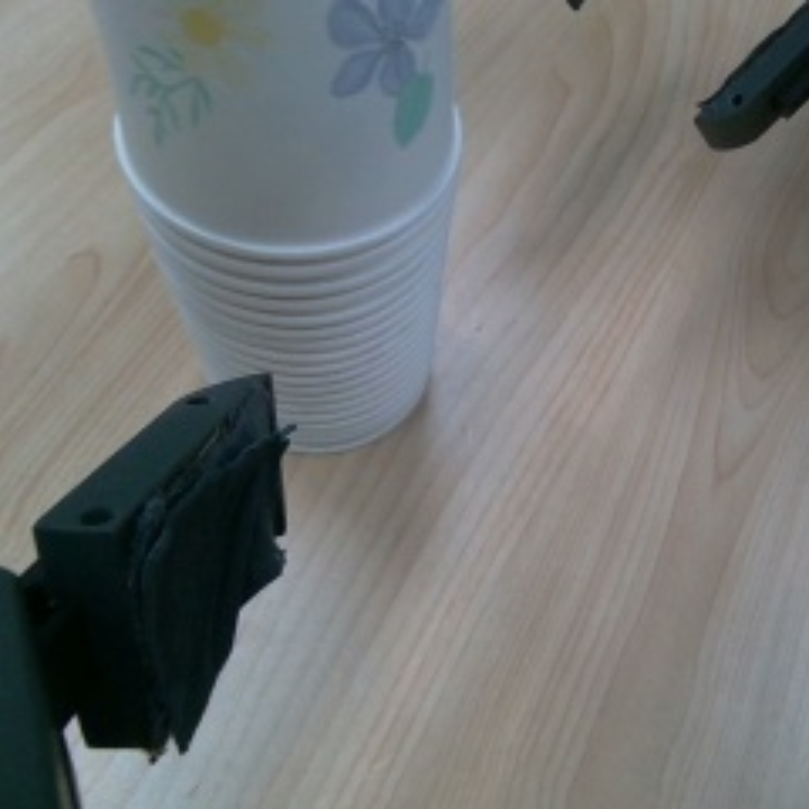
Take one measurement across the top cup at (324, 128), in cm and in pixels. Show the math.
Real size ≈ 6.2 cm
Edges: (119, 128), (453, 128)
Size in pixels = 453 − 119 = 334 px
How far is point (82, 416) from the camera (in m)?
0.22
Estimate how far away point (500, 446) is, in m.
0.23
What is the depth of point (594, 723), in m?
0.20
